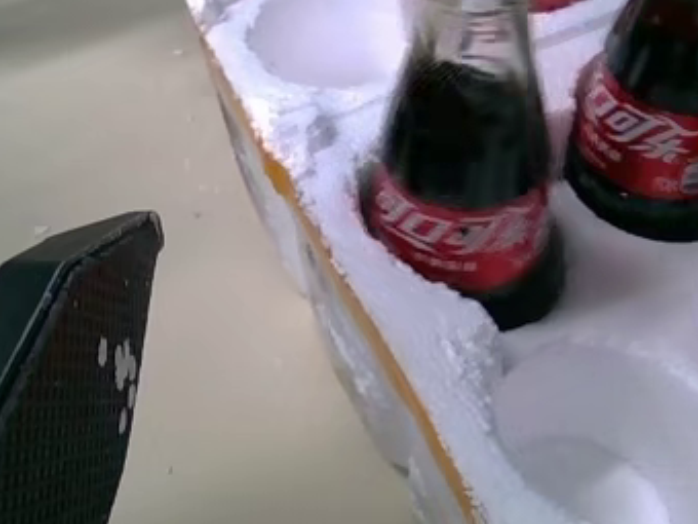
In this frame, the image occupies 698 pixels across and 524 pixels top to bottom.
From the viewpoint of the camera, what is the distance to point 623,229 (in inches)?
10.39

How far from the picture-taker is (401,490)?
0.964ft

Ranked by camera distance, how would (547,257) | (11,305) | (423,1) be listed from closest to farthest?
1. (11,305)
2. (423,1)
3. (547,257)

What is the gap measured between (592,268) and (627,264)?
0.01 metres

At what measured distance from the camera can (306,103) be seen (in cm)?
27.1

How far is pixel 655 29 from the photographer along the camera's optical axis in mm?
228

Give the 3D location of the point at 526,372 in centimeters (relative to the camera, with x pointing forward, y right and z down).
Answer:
(24.1, 5.1, 3.2)

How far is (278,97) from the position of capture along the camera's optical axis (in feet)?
0.89

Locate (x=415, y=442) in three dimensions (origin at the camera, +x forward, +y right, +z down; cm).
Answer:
(22.6, 1.8, 4.8)

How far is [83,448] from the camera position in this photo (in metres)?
0.07

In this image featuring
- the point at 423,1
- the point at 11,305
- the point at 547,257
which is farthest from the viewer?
the point at 547,257

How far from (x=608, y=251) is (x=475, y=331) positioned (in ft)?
0.23

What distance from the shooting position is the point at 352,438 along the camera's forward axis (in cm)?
30.5

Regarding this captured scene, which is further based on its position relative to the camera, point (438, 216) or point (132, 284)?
point (438, 216)

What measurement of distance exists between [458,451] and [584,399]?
57mm

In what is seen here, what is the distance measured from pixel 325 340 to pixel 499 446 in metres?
0.12

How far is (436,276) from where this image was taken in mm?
234

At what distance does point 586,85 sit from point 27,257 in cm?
21.9

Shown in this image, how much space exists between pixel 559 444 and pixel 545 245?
0.187ft

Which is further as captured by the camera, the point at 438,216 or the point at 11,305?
the point at 438,216

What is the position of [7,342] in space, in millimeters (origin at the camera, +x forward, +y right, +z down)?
(66, -28, 6)

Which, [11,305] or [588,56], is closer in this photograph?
[11,305]

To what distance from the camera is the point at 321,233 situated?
240 millimetres
